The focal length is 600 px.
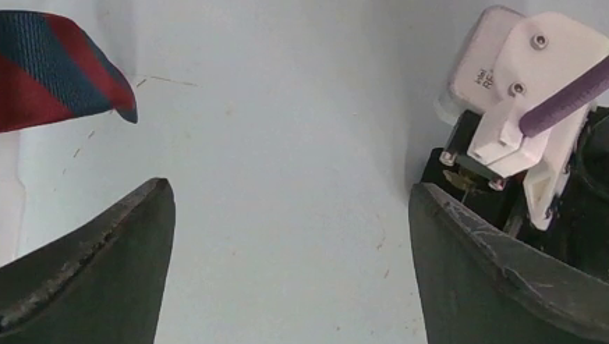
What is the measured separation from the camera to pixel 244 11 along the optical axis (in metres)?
0.316

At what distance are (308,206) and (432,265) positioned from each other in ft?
0.693

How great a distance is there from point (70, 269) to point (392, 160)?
280 mm

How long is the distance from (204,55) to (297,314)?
0.489 ft

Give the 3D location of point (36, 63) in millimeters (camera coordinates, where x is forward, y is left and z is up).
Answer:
(182, 83, 34)

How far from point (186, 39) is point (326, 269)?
0.484ft

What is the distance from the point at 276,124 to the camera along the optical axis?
1.069 feet

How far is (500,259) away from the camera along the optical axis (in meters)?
0.095

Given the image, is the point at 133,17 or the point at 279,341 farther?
the point at 279,341

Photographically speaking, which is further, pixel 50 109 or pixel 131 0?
pixel 131 0

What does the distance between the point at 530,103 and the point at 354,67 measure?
0.150 metres

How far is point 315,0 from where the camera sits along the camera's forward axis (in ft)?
1.089

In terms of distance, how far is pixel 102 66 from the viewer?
225 millimetres

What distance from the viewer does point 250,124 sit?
1.048 ft

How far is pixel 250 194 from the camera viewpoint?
1.054 ft

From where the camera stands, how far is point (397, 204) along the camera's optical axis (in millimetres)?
358

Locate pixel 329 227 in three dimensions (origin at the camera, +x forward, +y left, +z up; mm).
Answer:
(341, -14, -31)

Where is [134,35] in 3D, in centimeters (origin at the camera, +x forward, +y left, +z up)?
(29.3, 8.5, 6.8)

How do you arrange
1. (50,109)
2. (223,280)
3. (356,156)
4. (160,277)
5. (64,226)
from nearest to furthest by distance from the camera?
(160,277) → (50,109) → (64,226) → (223,280) → (356,156)

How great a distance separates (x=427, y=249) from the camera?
13.1cm

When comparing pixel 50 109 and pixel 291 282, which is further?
pixel 291 282

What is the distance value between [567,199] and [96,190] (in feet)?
0.702

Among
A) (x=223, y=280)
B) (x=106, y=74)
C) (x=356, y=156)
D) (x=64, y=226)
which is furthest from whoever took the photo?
(x=356, y=156)
